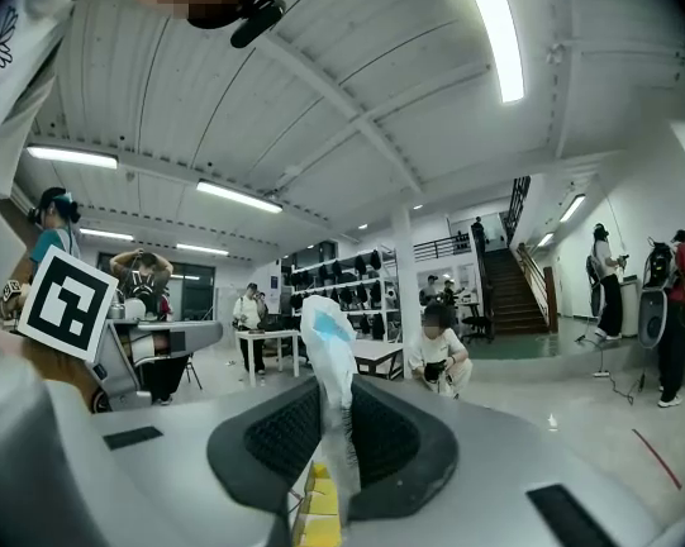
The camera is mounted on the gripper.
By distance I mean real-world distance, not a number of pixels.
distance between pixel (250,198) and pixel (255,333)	1.8 m
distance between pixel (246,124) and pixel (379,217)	2.3 m
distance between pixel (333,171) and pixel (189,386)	3.5 m
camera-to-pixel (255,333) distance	2.4 m
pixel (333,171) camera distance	2.4 m
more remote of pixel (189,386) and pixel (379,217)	pixel (379,217)
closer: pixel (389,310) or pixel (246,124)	pixel (246,124)
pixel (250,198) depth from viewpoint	2.2 m
